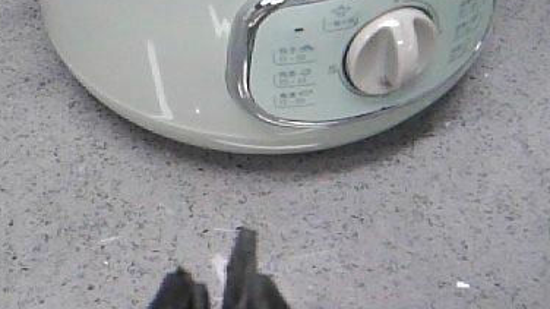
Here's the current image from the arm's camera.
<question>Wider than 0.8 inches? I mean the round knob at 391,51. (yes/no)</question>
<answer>yes</answer>
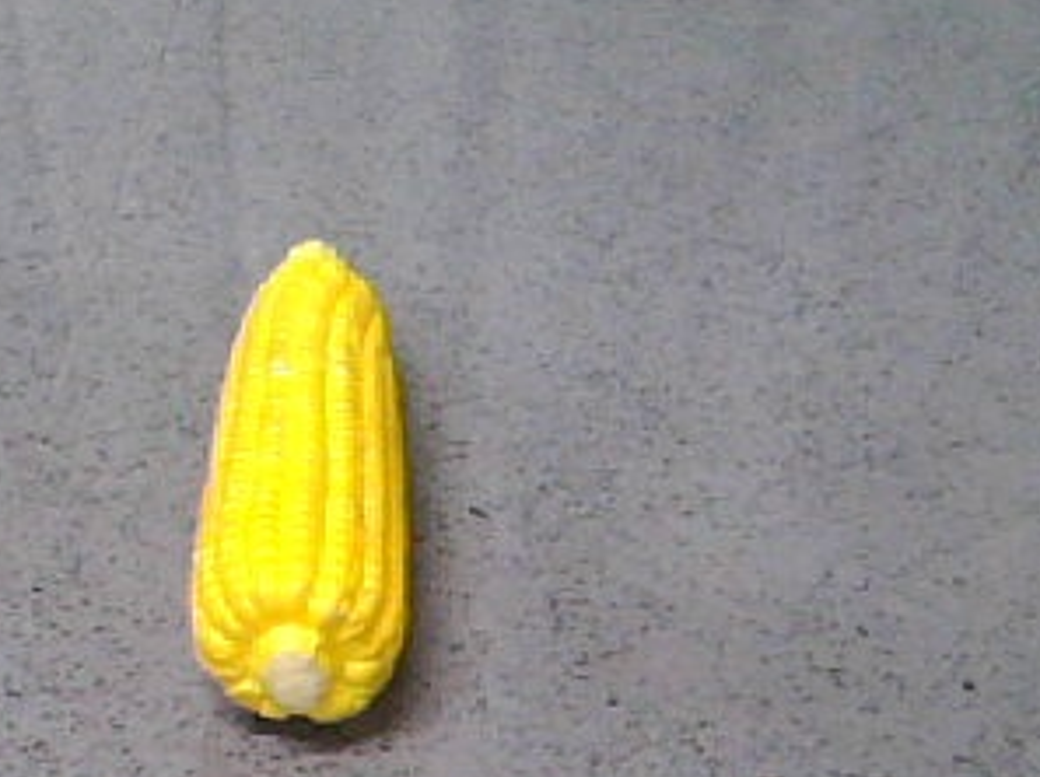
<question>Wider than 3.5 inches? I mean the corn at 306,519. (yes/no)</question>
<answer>no</answer>
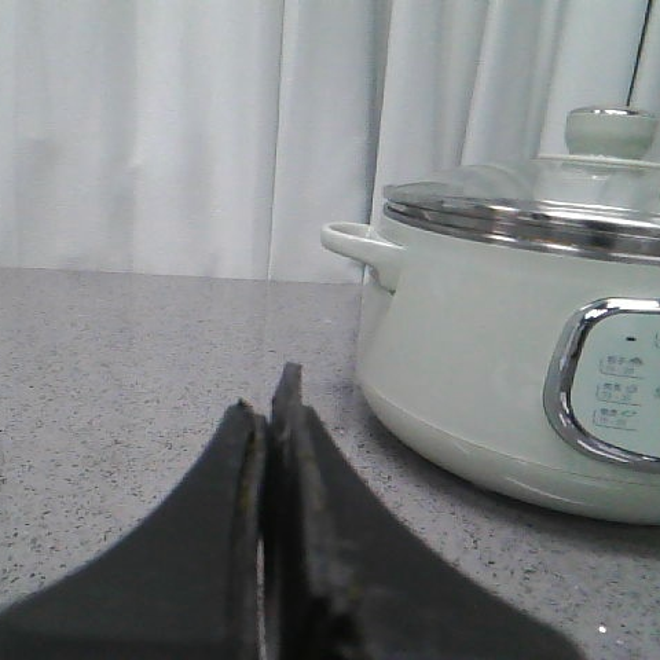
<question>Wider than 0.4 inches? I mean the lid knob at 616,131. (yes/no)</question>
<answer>yes</answer>
